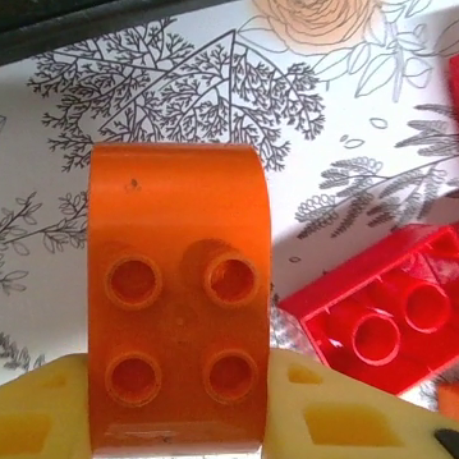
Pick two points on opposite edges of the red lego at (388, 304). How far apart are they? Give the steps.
Physical size ≈ 3.5 cm
Opposite edges: (358, 254), (430, 373)
Size in the image = sqrt((430 - 358)^2 + (373 - 254)^2) = 139 px
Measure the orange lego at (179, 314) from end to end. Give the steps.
Physical size ≈ 5.2 cm
Opposite edges: (179, 145), (179, 453)
Size in the image = 453 - 145 = 308 px
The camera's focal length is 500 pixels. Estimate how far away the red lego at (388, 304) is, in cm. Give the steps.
Depth = focal length * physical size / size in the image = 500 * 3.5 / 139 = 12.6 cm
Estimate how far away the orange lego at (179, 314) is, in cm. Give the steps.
Depth = focal length * physical size / size in the image = 500 * 5.2 / 308 = 8.4 cm
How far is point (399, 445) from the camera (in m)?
0.061
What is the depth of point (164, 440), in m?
0.082
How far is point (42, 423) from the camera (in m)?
0.070
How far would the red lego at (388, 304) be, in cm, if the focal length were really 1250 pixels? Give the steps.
Depth = focal length * physical size / size in the image = 1250 * 3.5 / 139 = 31.5 cm
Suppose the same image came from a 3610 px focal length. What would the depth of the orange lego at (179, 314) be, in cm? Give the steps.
Depth = focal length * physical size / size in the image = 3610 * 5.2 / 308 = 60.9 cm
